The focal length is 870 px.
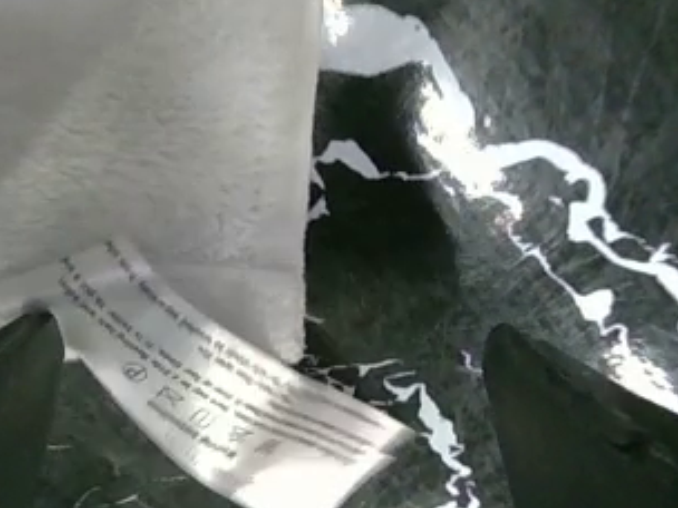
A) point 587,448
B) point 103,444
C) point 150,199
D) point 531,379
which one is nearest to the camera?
point 587,448

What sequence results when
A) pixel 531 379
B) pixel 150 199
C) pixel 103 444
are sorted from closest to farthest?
pixel 531 379, pixel 150 199, pixel 103 444

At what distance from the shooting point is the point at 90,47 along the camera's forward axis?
138mm

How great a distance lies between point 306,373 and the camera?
169mm

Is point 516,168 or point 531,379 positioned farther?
point 516,168

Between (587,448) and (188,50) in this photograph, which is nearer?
(587,448)

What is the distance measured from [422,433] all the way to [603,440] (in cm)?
8.3

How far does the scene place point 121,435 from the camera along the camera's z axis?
16.9cm

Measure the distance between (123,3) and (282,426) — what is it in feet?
0.28

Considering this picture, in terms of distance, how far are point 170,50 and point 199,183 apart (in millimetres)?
23

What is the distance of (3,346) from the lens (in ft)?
0.40

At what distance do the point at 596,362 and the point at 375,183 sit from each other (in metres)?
0.06

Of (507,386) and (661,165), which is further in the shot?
(661,165)

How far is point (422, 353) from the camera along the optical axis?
0.17 meters

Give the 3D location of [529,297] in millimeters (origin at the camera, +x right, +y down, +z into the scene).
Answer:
(36, 8, 170)

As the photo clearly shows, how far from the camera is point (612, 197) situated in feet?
0.54

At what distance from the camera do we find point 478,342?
0.17 m

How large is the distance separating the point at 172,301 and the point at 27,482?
0.04m

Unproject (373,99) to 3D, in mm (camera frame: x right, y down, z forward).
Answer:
(6, -27, 149)

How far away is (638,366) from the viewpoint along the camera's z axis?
18.0cm

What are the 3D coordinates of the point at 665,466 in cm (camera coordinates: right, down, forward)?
(3.2, 2.1, 8.8)

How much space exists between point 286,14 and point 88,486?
0.330 ft

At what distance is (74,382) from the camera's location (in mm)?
163
